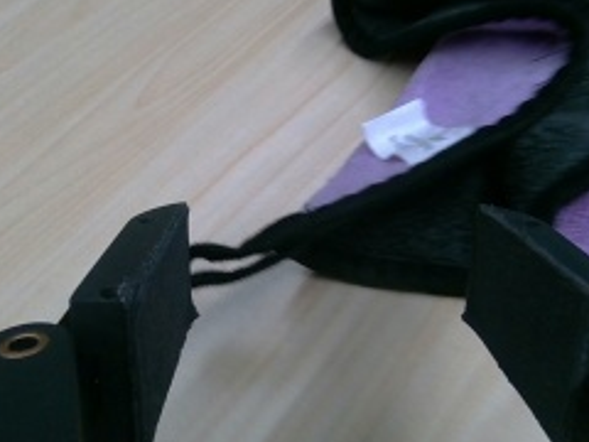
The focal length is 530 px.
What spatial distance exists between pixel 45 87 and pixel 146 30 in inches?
1.97

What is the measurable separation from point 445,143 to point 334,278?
5.2cm

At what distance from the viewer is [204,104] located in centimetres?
20.4

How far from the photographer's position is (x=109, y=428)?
73 millimetres

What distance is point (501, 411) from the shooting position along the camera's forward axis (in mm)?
137

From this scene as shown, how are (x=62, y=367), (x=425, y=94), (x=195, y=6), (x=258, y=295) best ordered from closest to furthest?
1. (x=62, y=367)
2. (x=258, y=295)
3. (x=425, y=94)
4. (x=195, y=6)

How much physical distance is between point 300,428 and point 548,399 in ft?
0.24

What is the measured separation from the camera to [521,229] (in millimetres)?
88

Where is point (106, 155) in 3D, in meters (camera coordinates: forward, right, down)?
(0.192, -0.068, -0.024)

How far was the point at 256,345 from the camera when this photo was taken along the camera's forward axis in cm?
15.0

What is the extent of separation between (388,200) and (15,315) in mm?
115

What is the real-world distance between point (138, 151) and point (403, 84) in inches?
4.06

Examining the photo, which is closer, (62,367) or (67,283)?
(62,367)

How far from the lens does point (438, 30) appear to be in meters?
0.19

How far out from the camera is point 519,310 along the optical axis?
8.6 centimetres

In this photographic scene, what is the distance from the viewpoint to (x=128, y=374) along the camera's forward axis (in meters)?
0.07

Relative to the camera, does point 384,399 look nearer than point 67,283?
Yes

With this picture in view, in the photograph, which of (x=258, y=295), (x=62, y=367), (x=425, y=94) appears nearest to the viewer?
(x=62, y=367)

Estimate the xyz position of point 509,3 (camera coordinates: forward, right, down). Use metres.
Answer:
(0.174, 0.071, -0.071)

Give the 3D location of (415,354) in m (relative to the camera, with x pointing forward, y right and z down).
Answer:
(0.146, 0.033, 0.036)

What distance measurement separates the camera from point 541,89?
15.3 centimetres

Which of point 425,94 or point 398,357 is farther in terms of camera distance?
point 425,94

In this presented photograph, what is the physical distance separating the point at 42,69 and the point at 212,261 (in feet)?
0.41
